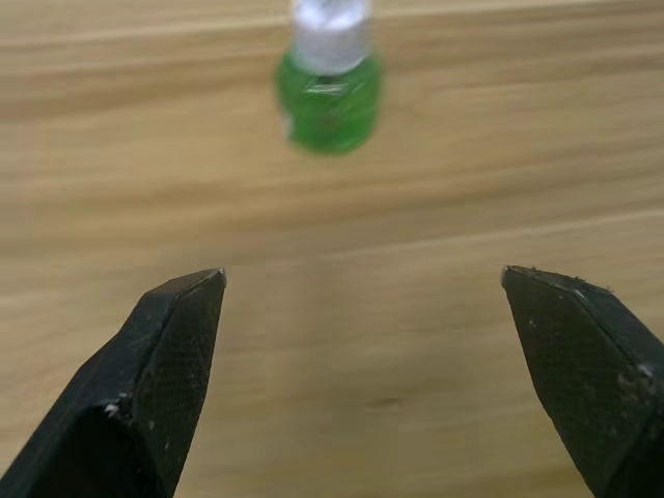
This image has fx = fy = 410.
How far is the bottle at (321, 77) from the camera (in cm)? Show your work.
Physical span ≈ 4.1 cm
Endpoints: (276, 77), (379, 77)
Span in the image = 379 - 276 = 103 px
Depth = focal length · physical span / span in the image = 410 · 4.1 / 103 = 16.3 cm
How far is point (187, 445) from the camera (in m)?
0.073
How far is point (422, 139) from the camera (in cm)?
19.3
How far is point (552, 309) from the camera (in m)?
0.079
